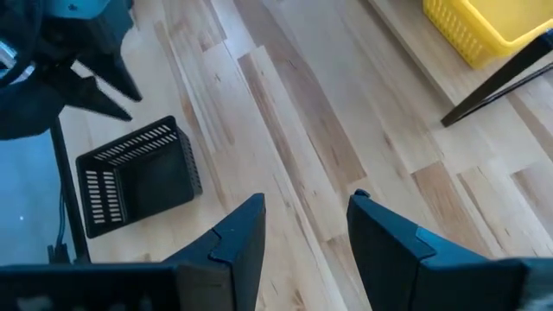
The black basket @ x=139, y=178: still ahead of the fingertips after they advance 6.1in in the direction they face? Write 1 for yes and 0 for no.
1
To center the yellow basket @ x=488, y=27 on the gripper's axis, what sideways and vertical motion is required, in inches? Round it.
right 7; up 3
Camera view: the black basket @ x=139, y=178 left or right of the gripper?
left
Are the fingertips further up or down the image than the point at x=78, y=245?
up
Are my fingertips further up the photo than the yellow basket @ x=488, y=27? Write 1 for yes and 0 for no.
0
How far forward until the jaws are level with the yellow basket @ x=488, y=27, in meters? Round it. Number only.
0.17
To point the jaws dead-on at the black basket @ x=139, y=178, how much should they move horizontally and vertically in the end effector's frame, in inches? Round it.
left 9; down 5
